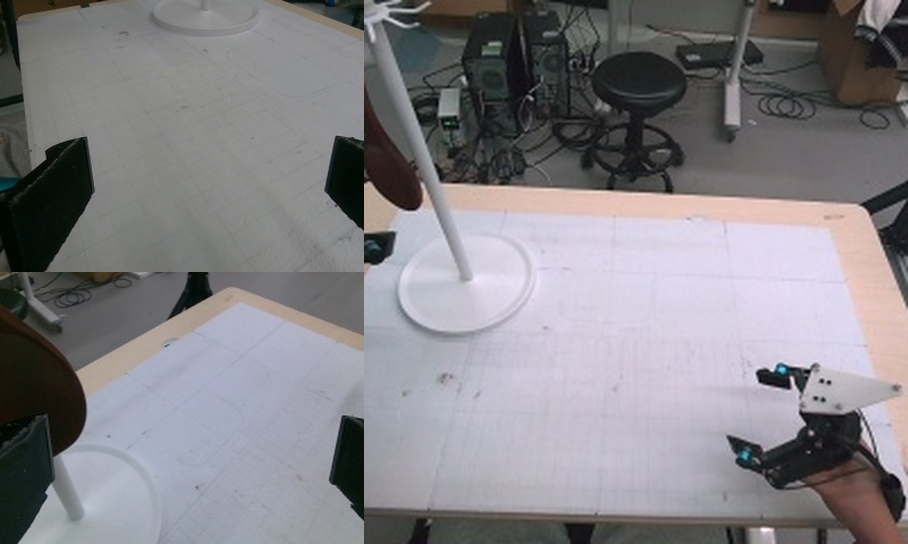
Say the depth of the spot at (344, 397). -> It's about 544 mm away.
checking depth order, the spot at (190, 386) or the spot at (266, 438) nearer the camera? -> It's the spot at (266, 438).
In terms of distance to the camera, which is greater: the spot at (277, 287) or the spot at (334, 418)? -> That's the spot at (277, 287).
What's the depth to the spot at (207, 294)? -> Estimated at 1609 mm.
